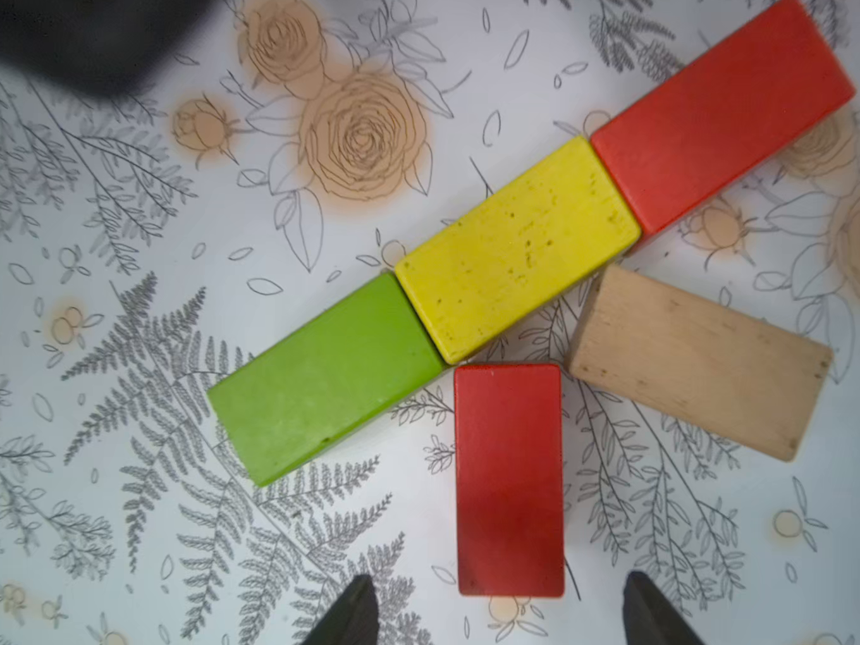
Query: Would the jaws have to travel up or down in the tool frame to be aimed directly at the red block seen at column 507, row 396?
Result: up
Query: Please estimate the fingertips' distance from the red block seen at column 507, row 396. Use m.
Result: 0.044
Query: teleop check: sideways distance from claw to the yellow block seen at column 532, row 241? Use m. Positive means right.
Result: 0.009
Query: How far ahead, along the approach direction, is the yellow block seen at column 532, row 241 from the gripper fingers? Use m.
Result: 0.050
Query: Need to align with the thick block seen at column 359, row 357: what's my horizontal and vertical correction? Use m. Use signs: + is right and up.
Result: [-0.037, 0.035]
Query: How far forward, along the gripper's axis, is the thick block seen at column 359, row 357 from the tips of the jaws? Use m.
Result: 0.040
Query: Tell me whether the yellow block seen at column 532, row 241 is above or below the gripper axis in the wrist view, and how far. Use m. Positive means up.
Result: 0.062
